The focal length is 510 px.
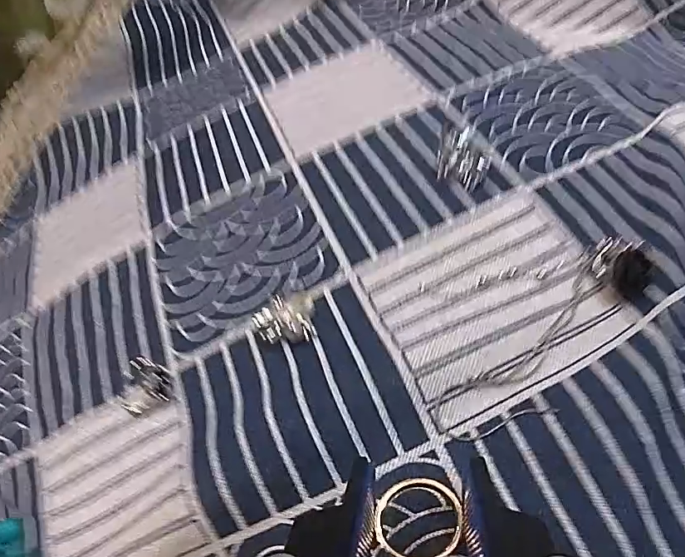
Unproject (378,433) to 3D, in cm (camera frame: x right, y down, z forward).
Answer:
(1.0, 4.6, 14.9)

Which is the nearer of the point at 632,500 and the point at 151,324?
the point at 632,500

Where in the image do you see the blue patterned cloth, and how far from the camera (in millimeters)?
[501, 36], 257 millimeters

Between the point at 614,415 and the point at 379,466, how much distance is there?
7.2 cm

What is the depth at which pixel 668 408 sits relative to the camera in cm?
12.8

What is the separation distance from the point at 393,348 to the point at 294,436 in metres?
0.042

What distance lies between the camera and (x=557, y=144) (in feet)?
0.655

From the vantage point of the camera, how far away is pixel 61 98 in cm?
28.8

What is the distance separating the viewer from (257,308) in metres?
0.187

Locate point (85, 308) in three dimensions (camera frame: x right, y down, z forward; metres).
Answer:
(-0.118, 0.011, 0.213)

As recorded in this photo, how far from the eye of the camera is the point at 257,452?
0.155 m

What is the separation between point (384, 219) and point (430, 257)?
0.026 metres

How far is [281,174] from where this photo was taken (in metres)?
0.228

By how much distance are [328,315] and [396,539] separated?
79 mm

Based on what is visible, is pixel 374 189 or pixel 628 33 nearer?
pixel 374 189

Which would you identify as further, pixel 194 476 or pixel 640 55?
pixel 640 55

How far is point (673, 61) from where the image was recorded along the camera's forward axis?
0.710ft

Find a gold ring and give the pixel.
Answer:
[419, 523]

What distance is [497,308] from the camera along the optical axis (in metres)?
0.162
